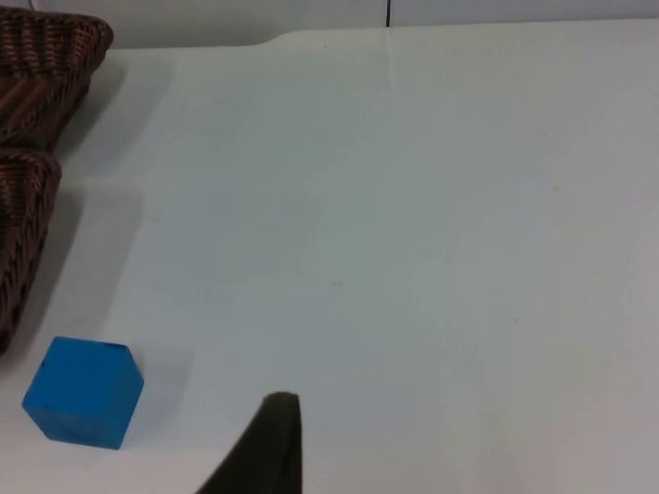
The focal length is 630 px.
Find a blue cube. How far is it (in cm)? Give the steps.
Pixel: (80, 398)
Edge pixels: (32, 383), (137, 400)
Size in pixels = sqrt((137 - 32)**2 + (400 - 383)**2) = 106 px
Physical size ~ 6.5 cm
Depth = focal length * physical size / size in pixels = 630 * 6.5 / 106 = 38.6 cm
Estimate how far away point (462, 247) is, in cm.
51.0
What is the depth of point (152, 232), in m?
0.53
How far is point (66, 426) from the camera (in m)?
0.39
